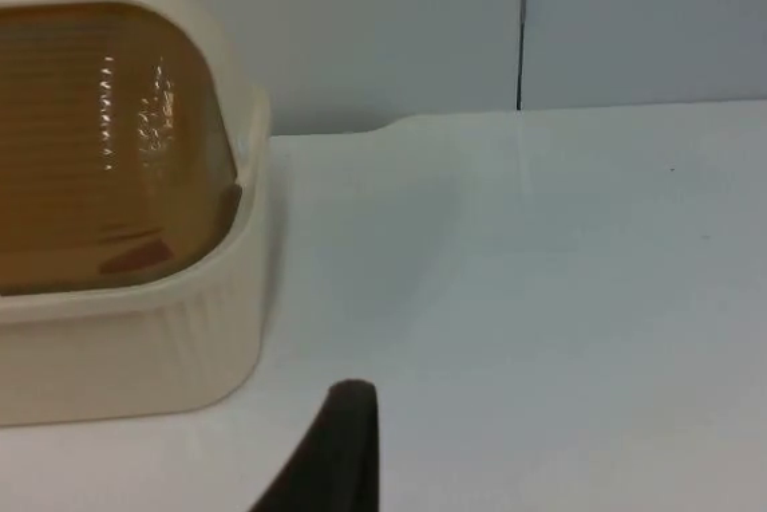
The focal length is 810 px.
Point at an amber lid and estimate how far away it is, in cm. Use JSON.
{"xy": [103, 169], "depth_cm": 46.1}
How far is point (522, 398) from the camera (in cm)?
55.3
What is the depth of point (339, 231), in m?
0.70
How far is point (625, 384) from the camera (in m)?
0.56
